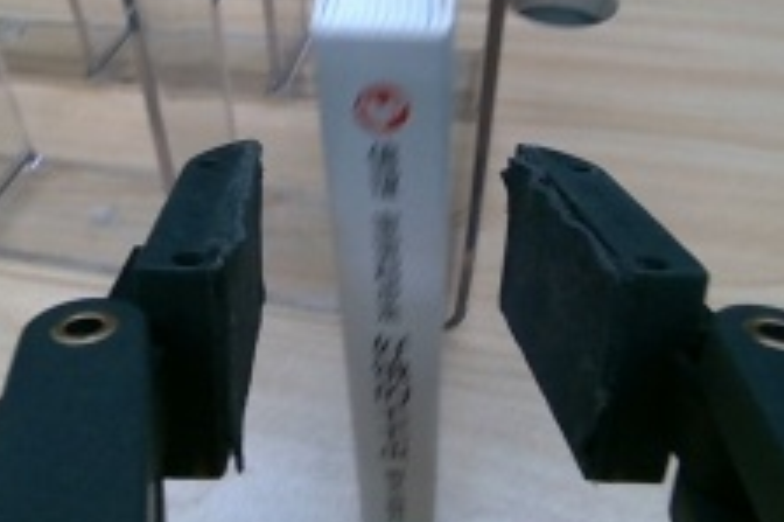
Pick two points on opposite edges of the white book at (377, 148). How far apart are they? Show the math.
Real span ≈ 1.6 cm
Edges: (326, 147), (448, 151)
Span in pixels = √((448 - 326)² + (151 - 147)²) = 122 px
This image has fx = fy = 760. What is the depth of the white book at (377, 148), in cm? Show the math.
Depth = focal length · real span / span in pixels = 760 · 1.6 / 122 = 10.0 cm
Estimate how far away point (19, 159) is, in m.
0.267
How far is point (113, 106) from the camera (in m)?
0.307
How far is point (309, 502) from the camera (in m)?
0.181
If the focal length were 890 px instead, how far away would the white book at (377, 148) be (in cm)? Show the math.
Depth = focal length · real span / span in pixels = 890 · 1.6 / 122 = 11.7 cm
